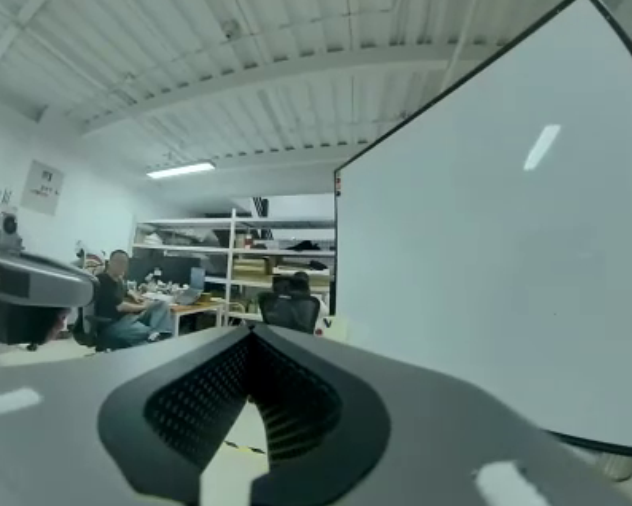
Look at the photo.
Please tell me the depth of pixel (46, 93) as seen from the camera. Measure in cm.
around 117.5 centimeters
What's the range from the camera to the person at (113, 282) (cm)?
around 167.3 centimeters
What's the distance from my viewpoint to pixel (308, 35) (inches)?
around 53.4 inches
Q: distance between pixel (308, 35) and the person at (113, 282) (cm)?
around 262.1 centimeters
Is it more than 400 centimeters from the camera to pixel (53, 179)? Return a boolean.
false
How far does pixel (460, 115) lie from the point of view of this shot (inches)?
around 23.3 inches
